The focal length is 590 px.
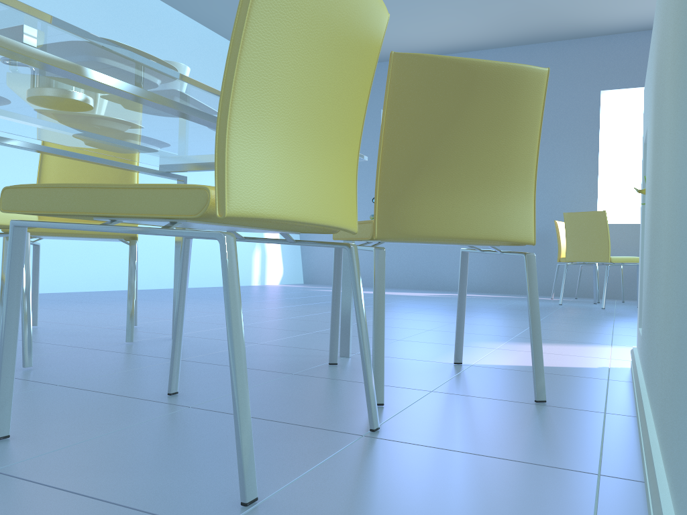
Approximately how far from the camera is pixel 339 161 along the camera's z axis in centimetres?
92

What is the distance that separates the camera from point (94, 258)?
4.38 meters

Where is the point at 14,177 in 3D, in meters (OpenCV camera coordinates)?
(-2.11, -0.52, 3.82)

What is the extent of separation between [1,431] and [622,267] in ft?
16.8

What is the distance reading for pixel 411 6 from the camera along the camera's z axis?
202 inches

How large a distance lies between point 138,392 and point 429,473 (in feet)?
2.23

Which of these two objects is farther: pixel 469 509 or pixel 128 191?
pixel 128 191

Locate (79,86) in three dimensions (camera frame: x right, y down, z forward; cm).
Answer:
(-47, -30, 106)

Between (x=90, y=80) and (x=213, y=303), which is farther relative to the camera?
(x=213, y=303)

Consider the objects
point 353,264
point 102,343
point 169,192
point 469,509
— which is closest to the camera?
point 469,509

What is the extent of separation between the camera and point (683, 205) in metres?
0.54

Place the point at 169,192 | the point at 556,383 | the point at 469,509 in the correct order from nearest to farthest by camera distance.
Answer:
1. the point at 469,509
2. the point at 169,192
3. the point at 556,383

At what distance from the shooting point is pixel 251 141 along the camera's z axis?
737 millimetres

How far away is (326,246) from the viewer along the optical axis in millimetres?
1026

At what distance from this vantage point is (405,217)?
122cm

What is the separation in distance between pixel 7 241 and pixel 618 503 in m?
1.76

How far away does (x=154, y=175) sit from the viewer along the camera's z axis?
6.25ft

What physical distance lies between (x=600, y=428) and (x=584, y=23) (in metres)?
5.26

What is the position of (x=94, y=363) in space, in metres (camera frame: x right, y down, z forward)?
(-0.64, 0.27, 1.53)

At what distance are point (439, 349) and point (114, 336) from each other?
43.5 inches

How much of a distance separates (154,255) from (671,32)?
4.60m

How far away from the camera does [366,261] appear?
664 cm

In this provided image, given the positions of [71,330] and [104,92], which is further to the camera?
[71,330]
